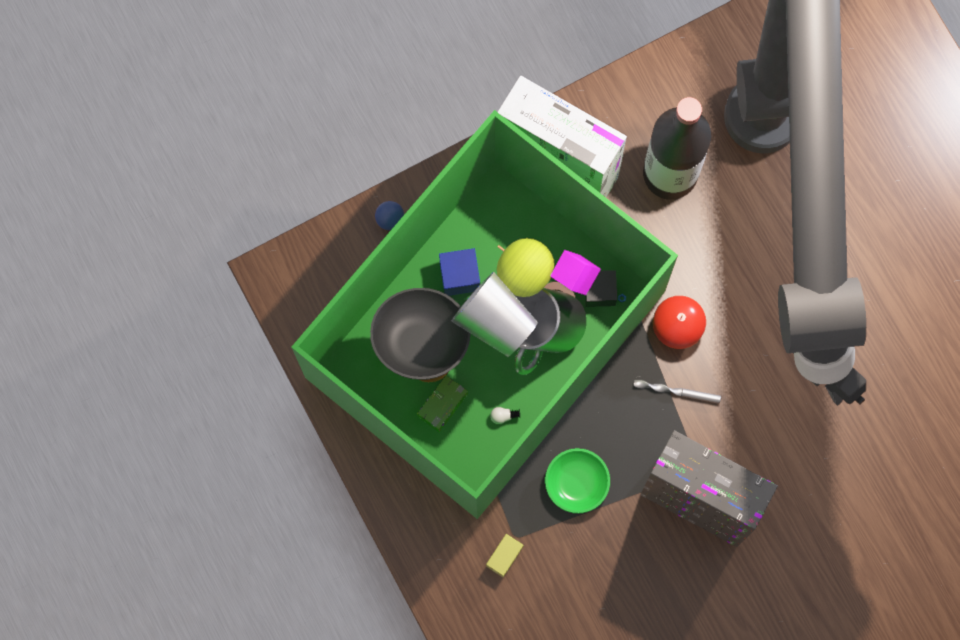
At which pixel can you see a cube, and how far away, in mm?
[459,271], 3064 mm

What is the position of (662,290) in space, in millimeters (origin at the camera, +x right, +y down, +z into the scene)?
(243, -39, 3055)

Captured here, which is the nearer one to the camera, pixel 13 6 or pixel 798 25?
pixel 798 25

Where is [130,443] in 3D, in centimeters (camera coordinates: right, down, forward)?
(-57.5, 20.3, 377.6)

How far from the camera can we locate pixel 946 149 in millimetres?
3148

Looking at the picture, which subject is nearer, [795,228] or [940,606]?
[795,228]

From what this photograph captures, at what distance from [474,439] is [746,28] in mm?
688

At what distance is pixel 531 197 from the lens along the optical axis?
123.40 inches

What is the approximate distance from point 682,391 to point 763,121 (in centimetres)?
37.8

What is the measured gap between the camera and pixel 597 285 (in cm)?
306.8

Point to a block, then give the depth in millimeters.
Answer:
[575,272], 2907 millimeters

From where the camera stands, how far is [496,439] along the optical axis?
306.8 cm

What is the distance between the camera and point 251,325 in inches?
150.18

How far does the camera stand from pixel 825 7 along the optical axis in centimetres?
261.0

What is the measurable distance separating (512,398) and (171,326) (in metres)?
0.927

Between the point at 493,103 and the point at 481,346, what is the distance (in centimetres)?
89.3

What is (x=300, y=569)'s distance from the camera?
373.3cm

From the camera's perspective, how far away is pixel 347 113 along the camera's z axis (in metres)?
3.887

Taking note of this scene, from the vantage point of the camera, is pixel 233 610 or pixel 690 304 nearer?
pixel 690 304
